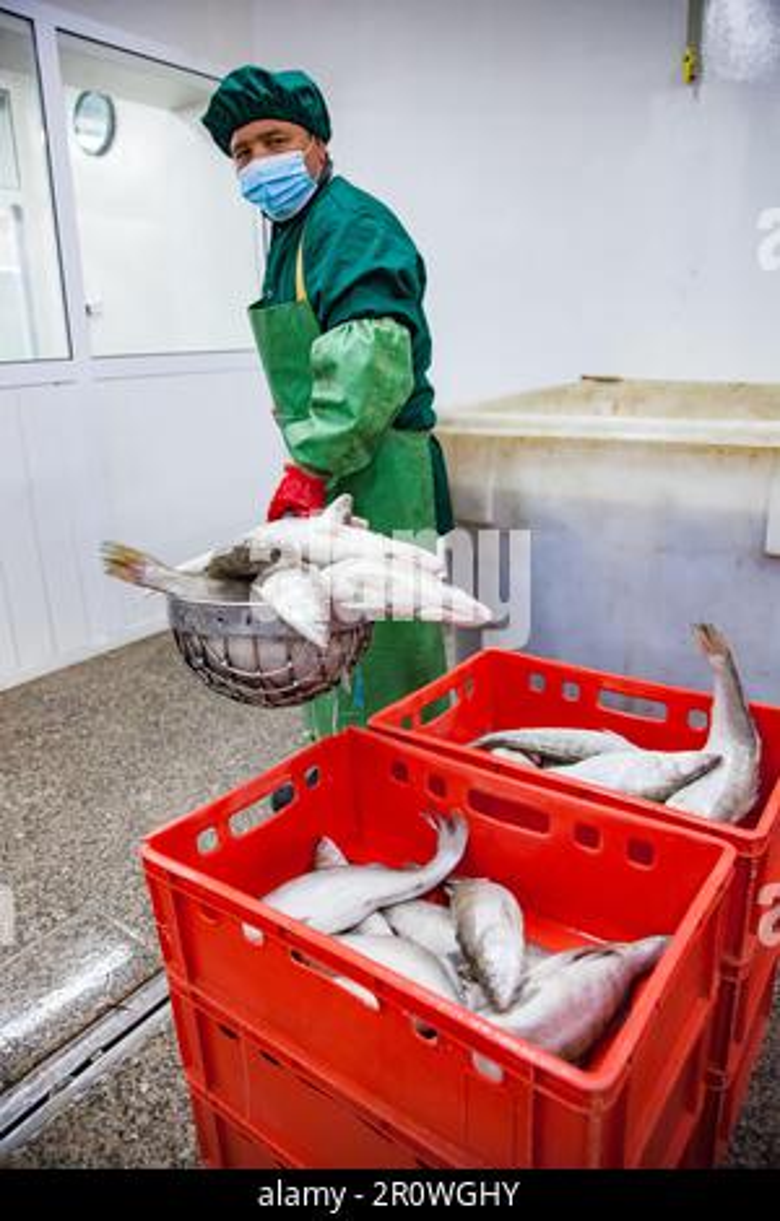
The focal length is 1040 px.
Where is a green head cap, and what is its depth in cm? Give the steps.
Pixel: (266, 102)
Opposite edges: (209, 105), (323, 100)
Size in pixels = sqrt((323 - 209)**2 + (105 - 100)**2) = 114 px
Actual size ~ 22.6 cm
Distance = focal length * actual size / size in pixels = 1040 * 22.6 / 114 = 206.2 cm
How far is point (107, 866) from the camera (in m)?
2.36
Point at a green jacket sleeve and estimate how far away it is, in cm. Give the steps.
Pixel: (352, 396)
Opposite edges: (318, 471), (388, 318)
Size in pixels = sqrt((388 - 318)**2 + (471 - 318)**2) = 168 px
Actual size ~ 31.8 cm
Distance = focal length * actual size / size in pixels = 1040 * 31.8 / 168 = 196.9 cm
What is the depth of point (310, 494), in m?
1.99
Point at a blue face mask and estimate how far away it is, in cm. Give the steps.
Pixel: (279, 183)
Opposite edges: (240, 183), (315, 185)
Size in pixels = sqrt((315 - 240)**2 + (185 - 183)**2) = 75 px
Actual size ~ 15.3 cm
Distance = focal length * actual size / size in pixels = 1040 * 15.3 / 75 = 212.2 cm
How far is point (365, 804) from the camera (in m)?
1.71
